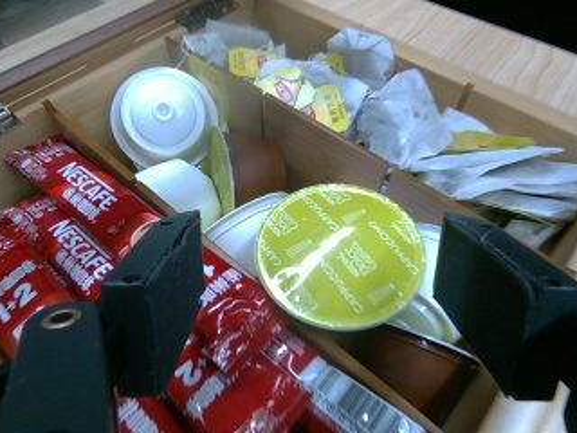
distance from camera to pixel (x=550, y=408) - 0.103 m
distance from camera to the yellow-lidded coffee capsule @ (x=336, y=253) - 0.120 m
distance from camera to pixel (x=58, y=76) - 0.176 m
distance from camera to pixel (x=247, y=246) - 0.160 m
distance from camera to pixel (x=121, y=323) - 0.060 m
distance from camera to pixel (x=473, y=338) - 0.078 m
